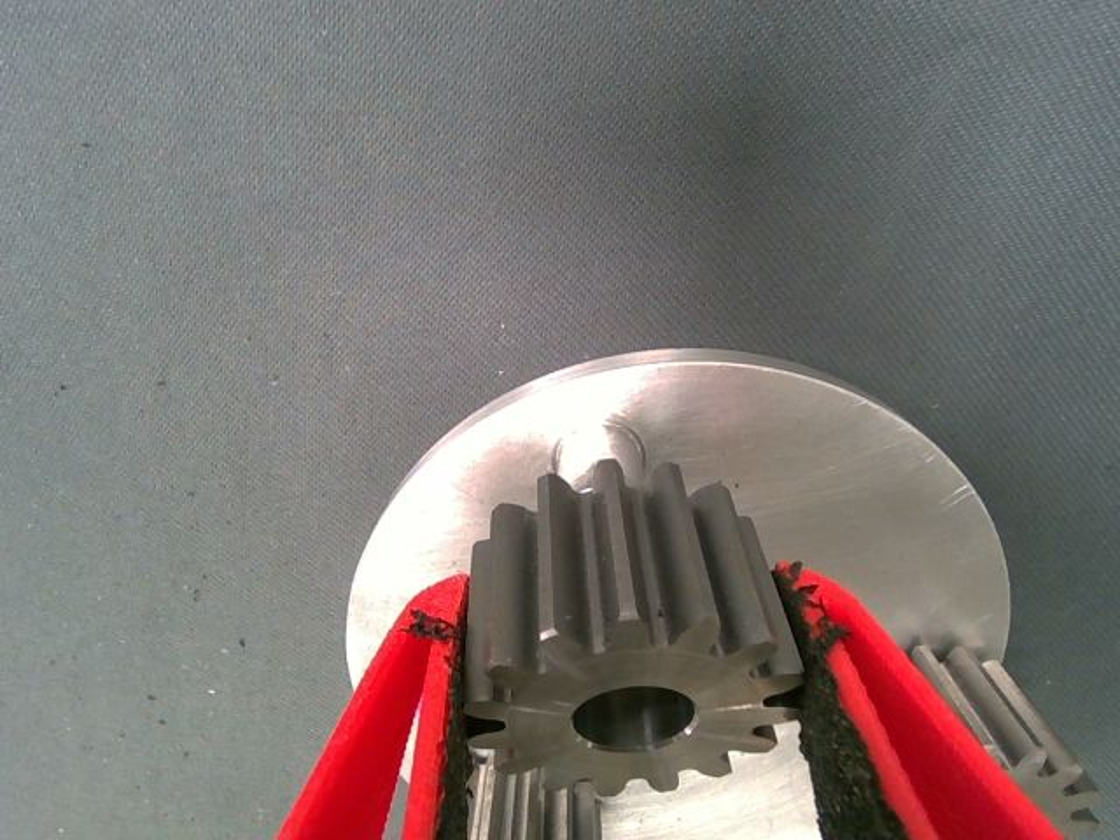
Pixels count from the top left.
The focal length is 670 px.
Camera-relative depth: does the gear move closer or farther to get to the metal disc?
farther
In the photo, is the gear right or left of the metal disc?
left
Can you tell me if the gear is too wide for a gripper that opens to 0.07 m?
No.
